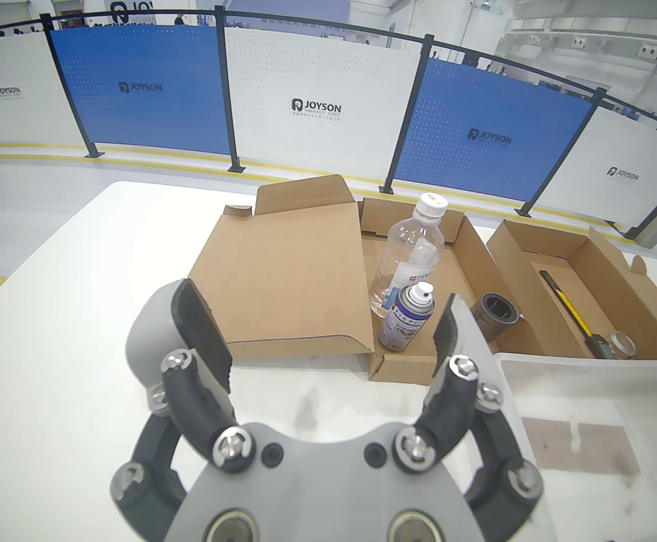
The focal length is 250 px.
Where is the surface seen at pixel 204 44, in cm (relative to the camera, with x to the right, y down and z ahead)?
(-87.4, -173.0, 167.1)

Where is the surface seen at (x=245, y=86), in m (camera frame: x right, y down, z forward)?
(-0.617, -1.536, 1.862)

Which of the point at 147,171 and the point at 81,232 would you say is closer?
the point at 81,232

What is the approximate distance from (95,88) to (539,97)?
3606mm

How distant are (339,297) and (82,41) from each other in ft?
9.761

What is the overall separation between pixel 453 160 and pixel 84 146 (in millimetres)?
3631

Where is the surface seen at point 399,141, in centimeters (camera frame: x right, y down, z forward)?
(65.2, -120.0, 206.5)

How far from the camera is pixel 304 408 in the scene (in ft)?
0.904

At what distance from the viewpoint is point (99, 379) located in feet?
0.875

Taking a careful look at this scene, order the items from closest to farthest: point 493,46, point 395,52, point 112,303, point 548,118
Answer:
point 112,303, point 395,52, point 548,118, point 493,46

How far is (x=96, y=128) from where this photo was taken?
214.2cm

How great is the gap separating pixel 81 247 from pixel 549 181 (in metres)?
3.191

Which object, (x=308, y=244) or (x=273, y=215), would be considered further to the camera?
(x=273, y=215)

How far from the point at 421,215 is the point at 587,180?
122.55 inches

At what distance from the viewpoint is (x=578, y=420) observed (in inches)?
11.53

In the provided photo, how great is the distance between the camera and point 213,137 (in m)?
2.157

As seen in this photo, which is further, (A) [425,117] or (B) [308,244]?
(A) [425,117]

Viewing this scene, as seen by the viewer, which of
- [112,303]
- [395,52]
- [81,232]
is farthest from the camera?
[395,52]

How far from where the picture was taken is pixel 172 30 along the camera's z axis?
160.4 cm

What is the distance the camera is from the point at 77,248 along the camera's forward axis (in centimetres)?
39.4

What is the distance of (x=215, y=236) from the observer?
44.2 centimetres

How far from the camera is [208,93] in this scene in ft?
6.236

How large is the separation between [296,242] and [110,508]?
373mm
